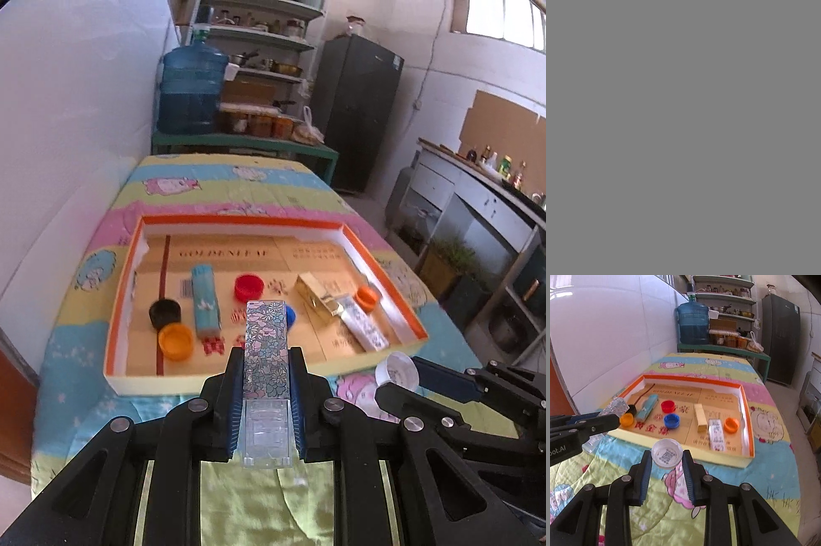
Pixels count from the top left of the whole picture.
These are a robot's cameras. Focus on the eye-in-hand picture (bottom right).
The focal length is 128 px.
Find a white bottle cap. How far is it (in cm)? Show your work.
Pixel: (667, 456)
Edge pixels: (652, 447), (680, 460)
Span in the image = sqrt((680 - 652)^2 + (460 - 447)^2) = 31 px
Physical span ≈ 3.1 cm
Depth = focal length * physical span / span in the image = 128 * 3.1 / 31 = 12.8 cm
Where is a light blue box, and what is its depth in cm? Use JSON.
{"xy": [647, 407], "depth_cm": 28.2}
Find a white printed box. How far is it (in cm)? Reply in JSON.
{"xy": [716, 435], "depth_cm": 20.7}
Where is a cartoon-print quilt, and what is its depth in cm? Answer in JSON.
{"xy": [773, 462], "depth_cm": 15.9}
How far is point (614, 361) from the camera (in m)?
0.360
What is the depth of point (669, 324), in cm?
71.9
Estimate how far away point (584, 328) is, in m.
0.215
